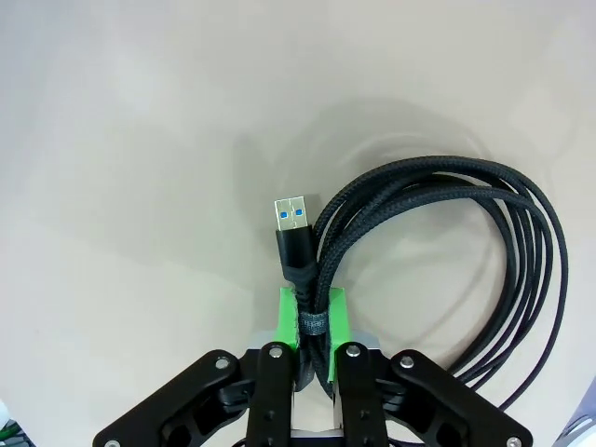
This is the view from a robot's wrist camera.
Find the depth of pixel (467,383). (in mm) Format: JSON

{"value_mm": 191}

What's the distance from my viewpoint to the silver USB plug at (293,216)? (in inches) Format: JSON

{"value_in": 5.0}

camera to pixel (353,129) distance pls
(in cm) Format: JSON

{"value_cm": 13.8}

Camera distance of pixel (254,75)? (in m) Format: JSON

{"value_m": 0.128}

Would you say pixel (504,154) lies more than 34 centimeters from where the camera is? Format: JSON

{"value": false}

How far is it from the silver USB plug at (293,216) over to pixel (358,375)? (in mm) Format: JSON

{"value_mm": 63}

